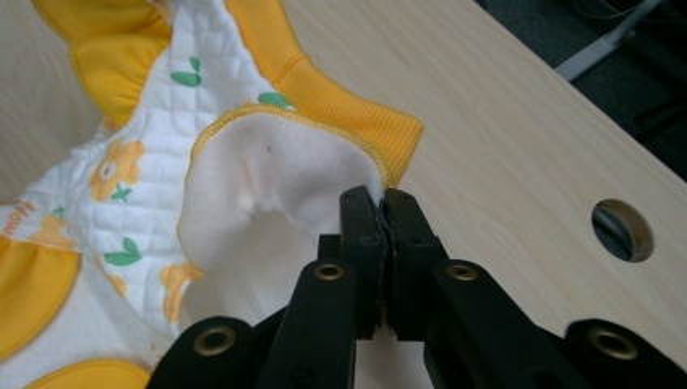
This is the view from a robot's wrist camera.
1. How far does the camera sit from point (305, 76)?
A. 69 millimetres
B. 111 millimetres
B
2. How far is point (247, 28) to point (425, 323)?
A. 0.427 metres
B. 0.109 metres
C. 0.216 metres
B
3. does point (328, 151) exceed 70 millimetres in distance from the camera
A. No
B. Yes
B
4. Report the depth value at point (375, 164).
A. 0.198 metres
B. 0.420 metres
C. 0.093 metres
C
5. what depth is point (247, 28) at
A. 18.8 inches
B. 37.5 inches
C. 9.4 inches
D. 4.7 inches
D
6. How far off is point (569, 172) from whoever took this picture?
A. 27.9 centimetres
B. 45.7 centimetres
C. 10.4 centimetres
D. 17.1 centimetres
A
